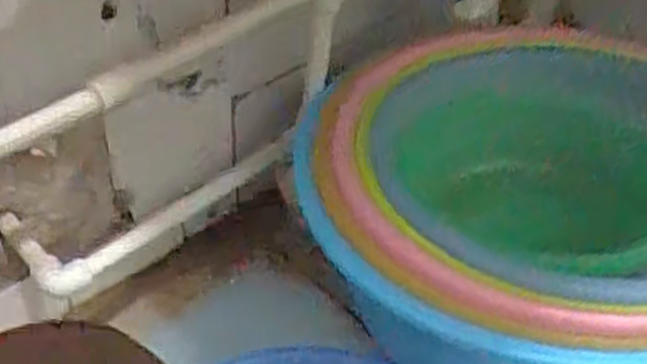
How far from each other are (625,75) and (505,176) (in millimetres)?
164

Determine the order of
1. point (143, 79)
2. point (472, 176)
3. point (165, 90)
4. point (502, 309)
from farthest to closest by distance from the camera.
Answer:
point (472, 176)
point (165, 90)
point (143, 79)
point (502, 309)

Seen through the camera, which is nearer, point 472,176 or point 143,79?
point 143,79

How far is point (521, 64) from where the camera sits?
2.978 feet

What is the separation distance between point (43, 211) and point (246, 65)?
251mm

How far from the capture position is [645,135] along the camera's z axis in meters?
0.939

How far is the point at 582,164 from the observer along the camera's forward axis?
95.4 cm

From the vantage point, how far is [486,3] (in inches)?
36.28

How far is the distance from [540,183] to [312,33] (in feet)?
0.999

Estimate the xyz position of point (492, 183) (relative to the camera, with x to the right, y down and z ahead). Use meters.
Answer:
(0.181, 0.002, 0.924)

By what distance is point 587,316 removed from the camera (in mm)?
628

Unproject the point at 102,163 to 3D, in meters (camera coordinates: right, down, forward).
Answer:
(-0.204, -0.017, 0.753)

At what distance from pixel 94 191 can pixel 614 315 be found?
1.537ft

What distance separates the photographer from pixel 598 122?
93.9cm

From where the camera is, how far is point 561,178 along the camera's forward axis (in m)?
0.953

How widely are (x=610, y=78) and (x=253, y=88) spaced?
383mm

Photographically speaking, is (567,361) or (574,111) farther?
(574,111)

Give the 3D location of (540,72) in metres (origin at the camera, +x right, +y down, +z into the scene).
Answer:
(0.229, -0.116, 0.918)

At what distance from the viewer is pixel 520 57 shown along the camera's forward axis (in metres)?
0.905

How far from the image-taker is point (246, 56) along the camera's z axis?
82.7 centimetres

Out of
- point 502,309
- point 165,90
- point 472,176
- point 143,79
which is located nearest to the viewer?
point 502,309

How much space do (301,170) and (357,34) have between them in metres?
0.176
